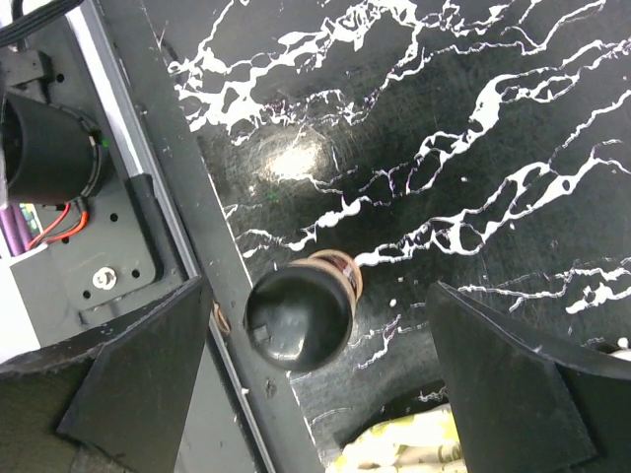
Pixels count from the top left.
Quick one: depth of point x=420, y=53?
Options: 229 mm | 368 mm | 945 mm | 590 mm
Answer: 229 mm
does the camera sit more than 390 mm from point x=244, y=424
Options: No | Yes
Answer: No
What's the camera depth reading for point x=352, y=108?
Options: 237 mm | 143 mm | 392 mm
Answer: 237 mm
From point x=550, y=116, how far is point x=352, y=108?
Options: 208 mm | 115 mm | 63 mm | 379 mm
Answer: 115 mm
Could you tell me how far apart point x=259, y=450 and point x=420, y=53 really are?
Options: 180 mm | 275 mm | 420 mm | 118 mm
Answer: 275 mm
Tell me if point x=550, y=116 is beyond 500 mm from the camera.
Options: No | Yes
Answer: No
